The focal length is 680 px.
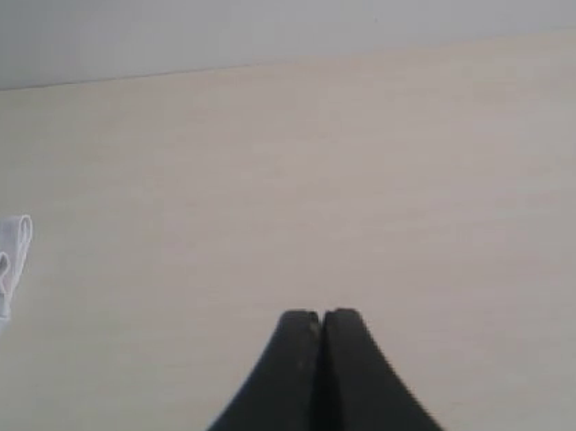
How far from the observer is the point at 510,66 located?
23.51 inches

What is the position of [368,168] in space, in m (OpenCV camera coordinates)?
(0.058, -0.034, 0.485)

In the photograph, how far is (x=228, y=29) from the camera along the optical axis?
0.619m

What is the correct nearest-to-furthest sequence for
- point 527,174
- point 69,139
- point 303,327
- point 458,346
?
point 303,327, point 458,346, point 527,174, point 69,139

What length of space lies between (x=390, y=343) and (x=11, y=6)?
44.6 centimetres

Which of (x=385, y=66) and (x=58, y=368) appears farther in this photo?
(x=385, y=66)

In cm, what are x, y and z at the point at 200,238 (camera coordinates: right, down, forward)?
(-5.6, 1.5, 43.7)

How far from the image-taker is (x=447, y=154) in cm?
49.1

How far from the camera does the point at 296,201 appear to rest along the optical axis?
460 millimetres

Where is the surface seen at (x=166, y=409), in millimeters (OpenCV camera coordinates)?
(-58, 92, 335)

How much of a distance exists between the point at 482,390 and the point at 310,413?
262mm

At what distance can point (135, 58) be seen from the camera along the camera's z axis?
24.83 inches

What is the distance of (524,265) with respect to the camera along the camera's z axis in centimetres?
39.1

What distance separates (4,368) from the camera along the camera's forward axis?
0.366 metres

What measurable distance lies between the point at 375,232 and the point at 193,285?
0.383 ft

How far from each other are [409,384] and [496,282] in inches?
3.47

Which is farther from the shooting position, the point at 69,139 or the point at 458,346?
the point at 69,139

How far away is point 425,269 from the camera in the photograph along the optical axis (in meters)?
0.395

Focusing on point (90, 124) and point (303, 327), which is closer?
point (303, 327)

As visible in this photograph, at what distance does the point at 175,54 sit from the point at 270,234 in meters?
0.273

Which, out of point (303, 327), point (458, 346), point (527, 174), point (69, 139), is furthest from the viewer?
point (69, 139)

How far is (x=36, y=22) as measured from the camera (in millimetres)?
600
